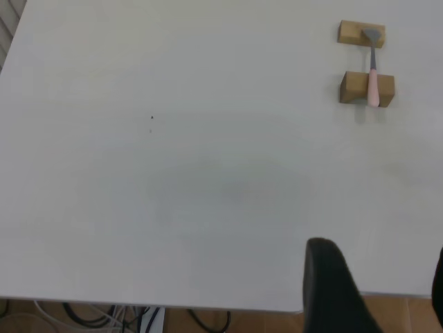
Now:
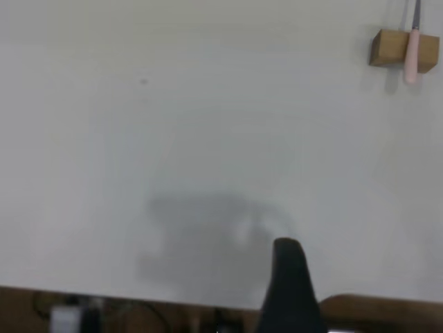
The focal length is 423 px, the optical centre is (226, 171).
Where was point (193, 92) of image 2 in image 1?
[195, 125]
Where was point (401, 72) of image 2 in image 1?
[366, 105]
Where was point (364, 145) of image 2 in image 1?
[344, 162]
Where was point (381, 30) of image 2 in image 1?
[346, 72]
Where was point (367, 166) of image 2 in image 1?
[349, 179]
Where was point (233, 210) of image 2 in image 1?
[233, 219]
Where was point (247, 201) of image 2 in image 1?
[245, 211]
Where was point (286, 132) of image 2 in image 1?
[277, 154]
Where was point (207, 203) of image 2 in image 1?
[209, 214]
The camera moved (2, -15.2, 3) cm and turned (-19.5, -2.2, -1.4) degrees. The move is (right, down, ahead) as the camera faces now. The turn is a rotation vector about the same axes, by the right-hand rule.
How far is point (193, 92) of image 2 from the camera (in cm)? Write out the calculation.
Same point in image 1: (195, 125)
Lens distortion: small
Corrected for the turn = (195, 125) rotated by (19.5, 2.2, 1.4) degrees = (212, -33)
Parallax in y = -33 - 92 = -125 px
Pixels from centre = -33 - 171 = -204 px
Depth = (focal length · move down - pixels from centre · move ahead) / parallax = (423 · (-15.2) - (-204) · 3) / (-125) = (-6429.6 - (-612)) / (-125) = -5817.6 / (-125) = 46.5 cm
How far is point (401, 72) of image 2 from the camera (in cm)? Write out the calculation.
Same point in image 1: (366, 105)
Lens distortion: small
Corrected for the turn = (366, 105) rotated by (19.5, 2.2, 1.4) degrees = (407, -55)
Parallax in y = -55 - 72 = -127 px
Pixels from centre = -55 - 171 = -226 px
Depth = (focal length · move down - pixels from centre · move ahead) / parallax = (423 · (-15.2) - (-226) · 3) / (-127) = (-6429.6 - (-678)) / (-127) = -5751.6 / (-127) = 45.3 cm
